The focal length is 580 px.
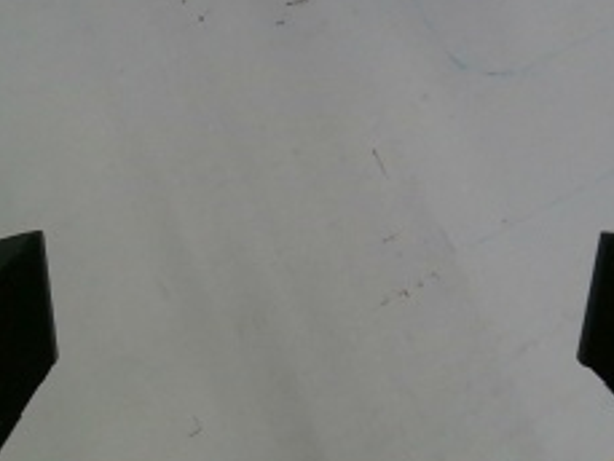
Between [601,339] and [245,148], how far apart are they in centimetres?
21.4

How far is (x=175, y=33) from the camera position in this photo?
0.29 m

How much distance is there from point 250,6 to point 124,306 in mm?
168

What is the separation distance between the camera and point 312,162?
297 millimetres

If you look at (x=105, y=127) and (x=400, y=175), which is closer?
(x=105, y=127)

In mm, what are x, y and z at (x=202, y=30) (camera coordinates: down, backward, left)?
(-104, -297, 55)

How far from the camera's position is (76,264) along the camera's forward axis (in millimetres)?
266

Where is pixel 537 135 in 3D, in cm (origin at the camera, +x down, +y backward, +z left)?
(-5.2, -32.4, -12.4)

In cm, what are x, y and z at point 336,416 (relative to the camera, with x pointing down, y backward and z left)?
(8.8, -27.8, -1.3)

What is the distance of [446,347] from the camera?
0.29 meters

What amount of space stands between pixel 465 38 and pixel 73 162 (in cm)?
21.8

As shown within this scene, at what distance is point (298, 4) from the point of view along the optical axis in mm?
310

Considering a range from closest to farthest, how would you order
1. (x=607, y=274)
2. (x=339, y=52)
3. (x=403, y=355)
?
(x=607, y=274), (x=403, y=355), (x=339, y=52)

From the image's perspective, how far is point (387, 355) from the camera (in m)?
0.29

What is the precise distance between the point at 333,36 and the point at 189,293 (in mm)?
155

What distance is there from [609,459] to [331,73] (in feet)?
0.79

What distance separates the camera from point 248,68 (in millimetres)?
299

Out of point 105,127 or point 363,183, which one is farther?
point 363,183

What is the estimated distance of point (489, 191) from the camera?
12.32 inches

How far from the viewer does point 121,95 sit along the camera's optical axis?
0.28 metres

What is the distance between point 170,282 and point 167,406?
57mm

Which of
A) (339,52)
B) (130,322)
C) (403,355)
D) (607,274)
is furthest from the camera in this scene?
(339,52)

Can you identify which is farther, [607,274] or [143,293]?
[143,293]
